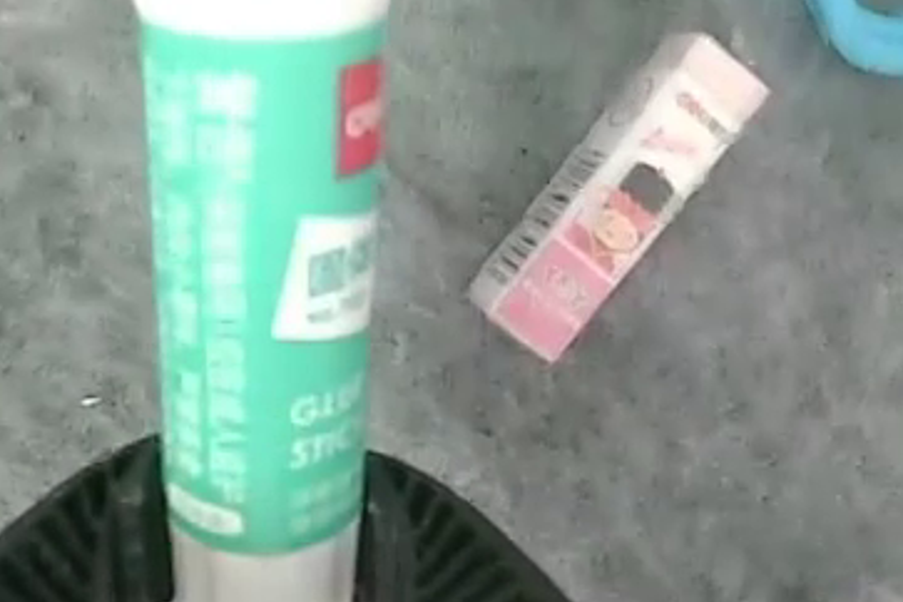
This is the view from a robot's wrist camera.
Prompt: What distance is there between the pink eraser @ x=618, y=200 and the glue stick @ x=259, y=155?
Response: approximately 0.112 metres

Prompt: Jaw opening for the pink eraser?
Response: approximately 0.021 metres

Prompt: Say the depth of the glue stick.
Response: approximately 0.090 metres

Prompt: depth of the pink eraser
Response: approximately 0.188 metres

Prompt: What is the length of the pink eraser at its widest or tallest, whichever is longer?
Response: approximately 0.059 metres

